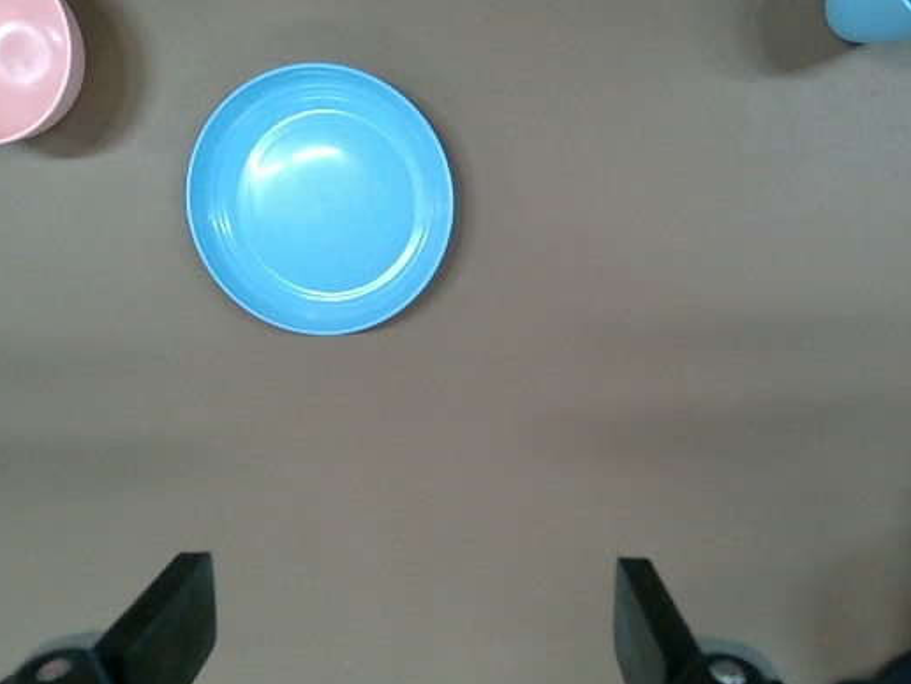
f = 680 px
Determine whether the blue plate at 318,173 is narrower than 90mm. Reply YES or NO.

NO

